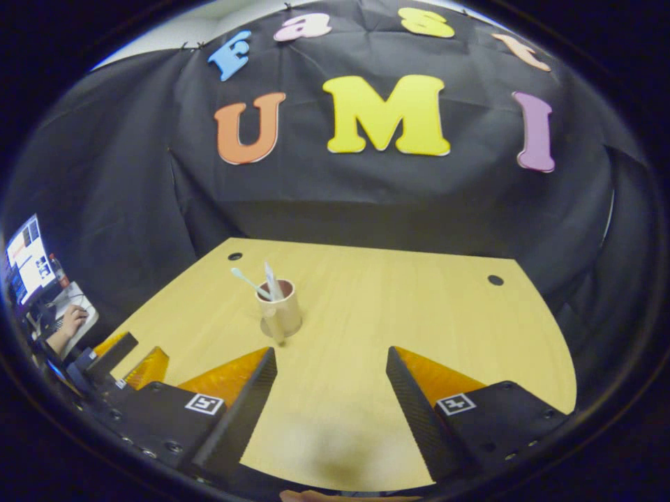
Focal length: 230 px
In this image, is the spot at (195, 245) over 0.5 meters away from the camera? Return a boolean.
True
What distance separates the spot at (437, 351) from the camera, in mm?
349 millimeters.
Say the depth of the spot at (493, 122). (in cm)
34.8 centimeters.
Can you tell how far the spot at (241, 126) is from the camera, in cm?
56.8 centimeters.
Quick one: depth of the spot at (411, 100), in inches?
15.7 inches.
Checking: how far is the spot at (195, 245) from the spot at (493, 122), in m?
1.225 meters.
